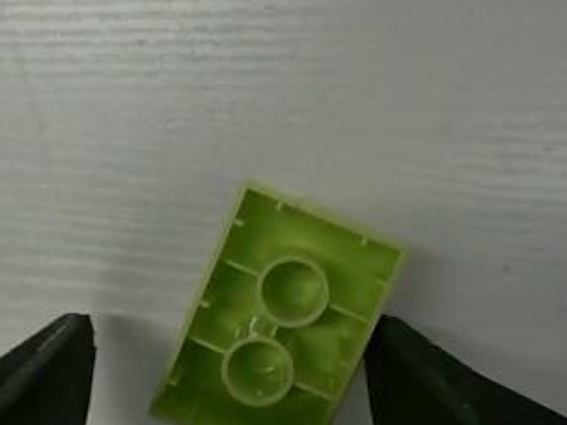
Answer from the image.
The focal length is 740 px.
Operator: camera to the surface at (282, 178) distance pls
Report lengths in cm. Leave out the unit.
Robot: 15.0
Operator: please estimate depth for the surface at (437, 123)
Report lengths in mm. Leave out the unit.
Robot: 148
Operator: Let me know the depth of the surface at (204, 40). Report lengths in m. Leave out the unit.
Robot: 0.148
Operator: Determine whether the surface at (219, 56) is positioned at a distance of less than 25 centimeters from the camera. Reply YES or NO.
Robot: YES
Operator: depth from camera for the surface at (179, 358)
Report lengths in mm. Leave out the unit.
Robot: 134
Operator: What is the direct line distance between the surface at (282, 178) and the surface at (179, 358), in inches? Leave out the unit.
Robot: 1.7
